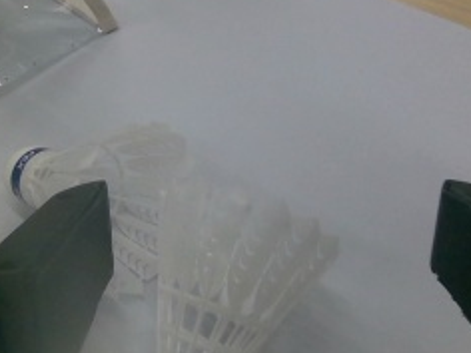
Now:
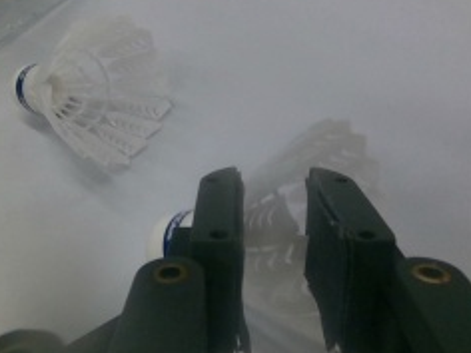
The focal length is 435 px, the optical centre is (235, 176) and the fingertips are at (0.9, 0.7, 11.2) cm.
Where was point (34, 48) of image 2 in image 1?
[31, 109]
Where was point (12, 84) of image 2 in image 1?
[8, 170]
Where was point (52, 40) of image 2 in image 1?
[55, 104]
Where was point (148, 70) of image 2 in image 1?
[172, 174]
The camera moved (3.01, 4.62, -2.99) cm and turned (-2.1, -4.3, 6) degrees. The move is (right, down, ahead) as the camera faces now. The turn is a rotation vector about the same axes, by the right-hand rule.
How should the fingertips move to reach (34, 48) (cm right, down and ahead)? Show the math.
Match in image 1: (31, 109)
Lens distortion: small
Without the rotation = (31, 109) rotated by (2.1, 4.3, -6) degrees = (62, 115)
Parallax in y = 115 - 48 = 67 px
Pixels from centre = 115 - 176 = -61 px
Depth = (focal length × move down - pixels from centre × move ahead) / parallax = (435 × 4.62 - (-61) × (-2.99)) / 67 = (2009.7 - 182.39) / 67 = 1827.31 / 67 = 27.3 cm
Right of the camera = (x - centre x) × depth / focal length = (34 - 235) × 27.3 / 435 = -12.6 cm
Down from the camera = (y - centre y) × depth / focal length = (48 - 176) × 27.3 / 435 = -8.0 cm
From the fingertips = (right, down, depth) - fingertips = (-12.6, -8.0, 27.3) - (0.9, 0.7, 11.2) = (-13.5, -8.7, 16.1) cm
Between the fingers? no
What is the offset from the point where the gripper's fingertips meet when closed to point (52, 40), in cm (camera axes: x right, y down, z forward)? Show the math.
Match in image 1: (55, 104)
Lens distortion: small
Without the rotation = (55, 104) rotated by (2.1, 4.3, -6) degrees = (84, 107)
Parallax in y = 107 - 40 = 67 px
Pixels from centre = 107 - 176 = -69 px
Depth = (focal length × move down - pixels from centre × move ahead) / parallax = (435 × 4.62 - (-69) × (-2.99)) / 67 = (2009.7 - 206.31) / 67 = 1803.39 / 67 = 26.9 cm
Right of the camera = (x - centre x) × depth / focal length = (52 - 235) × 26.9 / 435 = -11.3 cm
Down from the camera = (y - centre y) × depth / focal length = (40 - 176) × 26.9 / 435 = -8.4 cm
From the fingertips = (right, down, depth) - fingertips = (-11.3, -8.4, 26.9) - (0.9, 0.7, 11.2) = (-12.2, -9.1, 15.7) cm
Between the fingers? no
